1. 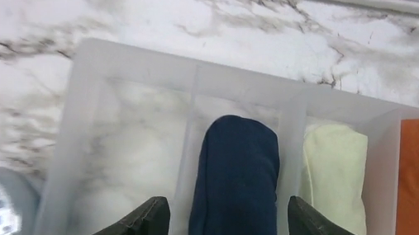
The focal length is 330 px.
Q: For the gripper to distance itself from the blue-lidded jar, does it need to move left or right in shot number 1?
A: right
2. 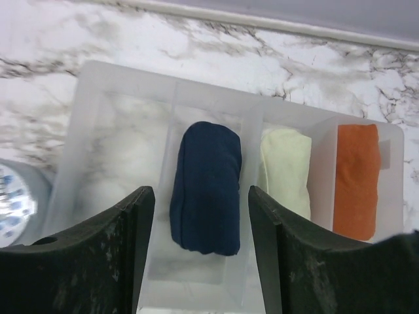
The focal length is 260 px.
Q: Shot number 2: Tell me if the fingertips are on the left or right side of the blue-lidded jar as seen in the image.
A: right
